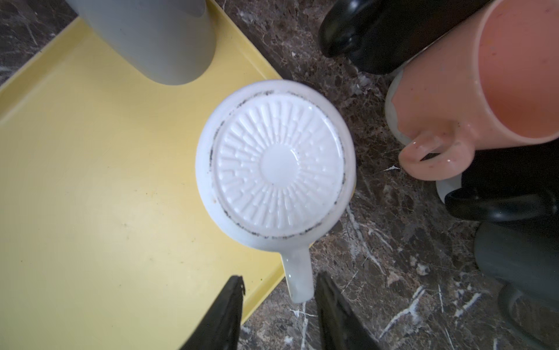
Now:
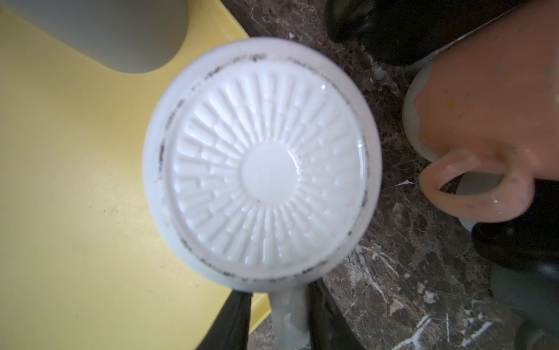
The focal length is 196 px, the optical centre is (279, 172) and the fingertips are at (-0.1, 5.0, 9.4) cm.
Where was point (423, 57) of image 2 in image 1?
[397, 67]
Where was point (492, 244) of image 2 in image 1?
[458, 204]
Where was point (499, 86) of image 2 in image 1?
[443, 81]
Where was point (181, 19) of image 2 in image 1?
[210, 45]
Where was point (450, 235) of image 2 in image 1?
[434, 213]
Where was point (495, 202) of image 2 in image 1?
[448, 161]
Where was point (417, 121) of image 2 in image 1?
[395, 115]
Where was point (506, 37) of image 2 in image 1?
[445, 48]
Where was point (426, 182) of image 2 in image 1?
[404, 160]
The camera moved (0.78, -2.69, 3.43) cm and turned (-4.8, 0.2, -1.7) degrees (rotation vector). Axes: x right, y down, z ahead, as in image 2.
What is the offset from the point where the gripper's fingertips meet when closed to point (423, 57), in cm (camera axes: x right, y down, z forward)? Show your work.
In image 1: (397, 67)
Lens distortion: small
With the camera's turn undone = (397, 67) rotated by (4.8, -0.2, 1.7) degrees = (405, 49)
Shift in x = 405 - 423 = -18 px
Pixels from centre = 405 - 279 = 126 px
Depth = (focal length × move right - pixels from centre × move ahead) / shift = (196 × 0.78 - 126 × 3.43) / (-18) = (152.88 - 432.18) / (-18) = -279.3 / (-18) = 15.5 cm
Right of the camera ≈ 11.4 cm
Down from the camera ≈ -8.5 cm
Offset = (right, down, depth) - fingertips = (11.4, -8.5, 15.5) - (-0.1, 5.0, 9.4) = (11.5, -13.5, 6.1) cm
Would the fingertips close on that exact spot? no
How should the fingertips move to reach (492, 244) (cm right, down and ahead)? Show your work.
In image 1: (458, 204)
Lens distortion: small
With the camera's turn undone = (458, 204) rotated by (4.8, -0.2, 1.7) degrees = (454, 192)
Shift in y = 192 - 244 = -52 px
Pixels from centre = 192 - 172 = 20 px
Depth = (focal length × move down - pixels from centre × move ahead) / shift = (196 × (-2.69) - 20 × 3.43) / (-52) = (-527.24 - 68.6) / (-52) = -595.84 / (-52) = 11.5 cm
Right of the camera ≈ 12.6 cm
Down from the camera ≈ 3.9 cm
Offset = (right, down, depth) - fingertips = (12.6, 3.9, 11.5) - (-0.1, 5.0, 9.4) = (12.7, -1.1, 2.1) cm
Would the fingertips close on that exact spot? no
